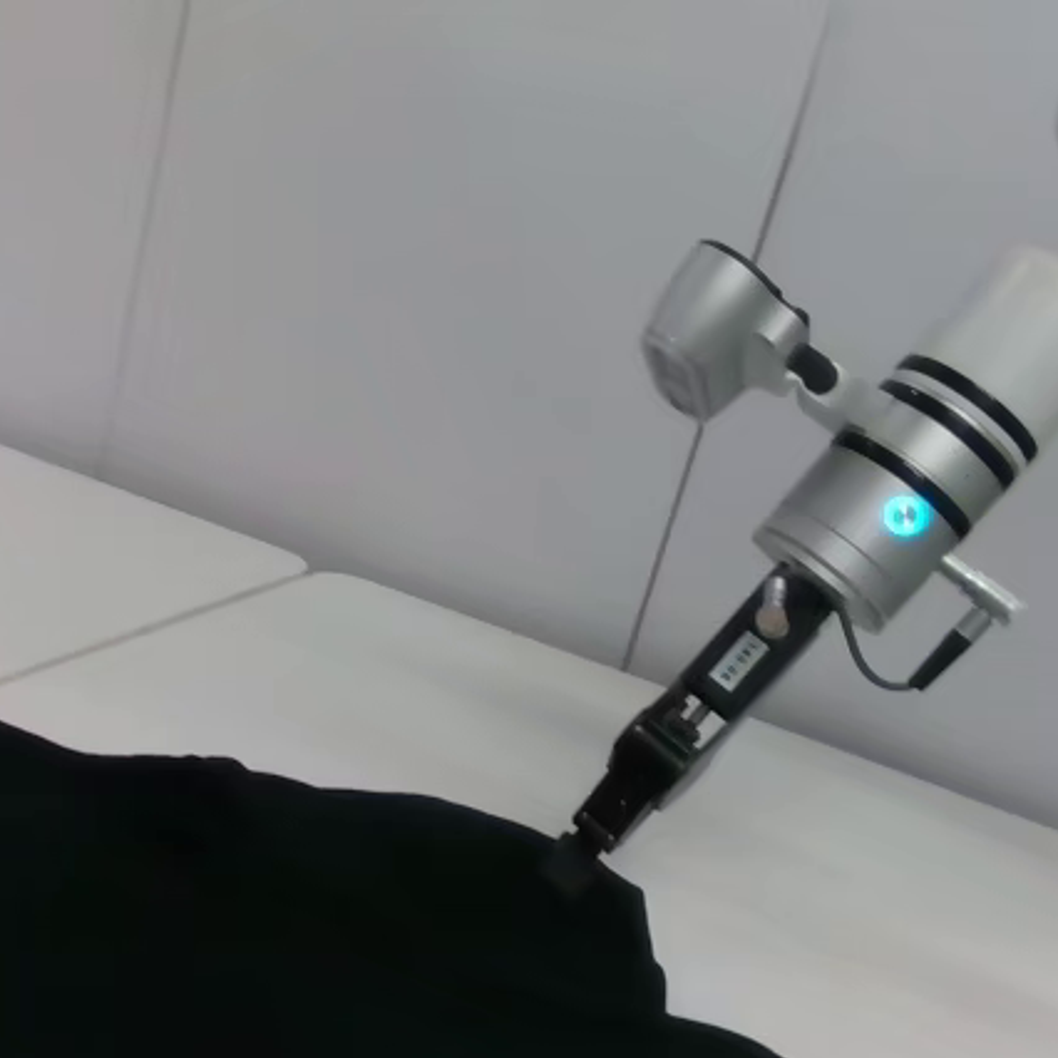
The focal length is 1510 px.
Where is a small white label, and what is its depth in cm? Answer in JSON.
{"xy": [746, 651], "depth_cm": 49.7}
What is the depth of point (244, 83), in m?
0.868
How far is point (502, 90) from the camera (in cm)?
82.3
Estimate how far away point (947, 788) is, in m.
0.811
